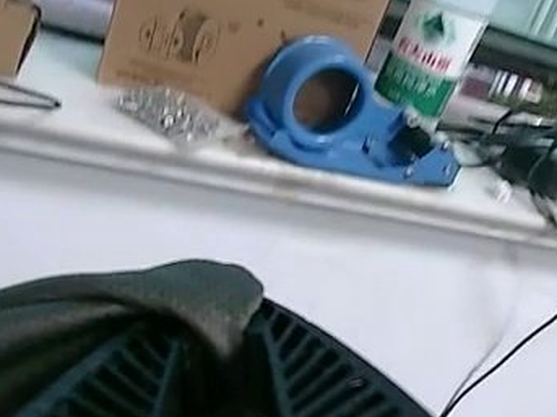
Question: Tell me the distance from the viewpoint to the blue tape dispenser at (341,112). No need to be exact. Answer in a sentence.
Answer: It's 58 centimeters away.

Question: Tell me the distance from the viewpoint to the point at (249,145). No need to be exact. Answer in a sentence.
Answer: It's 54 centimeters away.

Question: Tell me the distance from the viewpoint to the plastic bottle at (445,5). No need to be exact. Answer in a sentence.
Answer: It's 58 centimeters away.

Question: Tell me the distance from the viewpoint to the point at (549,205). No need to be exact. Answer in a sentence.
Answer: It's 66 centimeters away.

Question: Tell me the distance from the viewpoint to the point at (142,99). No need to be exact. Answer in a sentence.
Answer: It's 52 centimeters away.

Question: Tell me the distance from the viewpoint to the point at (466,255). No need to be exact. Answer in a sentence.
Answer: It's 63 centimeters away.

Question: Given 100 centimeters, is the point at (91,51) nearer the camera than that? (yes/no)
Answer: Yes.

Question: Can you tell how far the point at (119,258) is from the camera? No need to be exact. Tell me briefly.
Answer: Close to 55 centimeters.

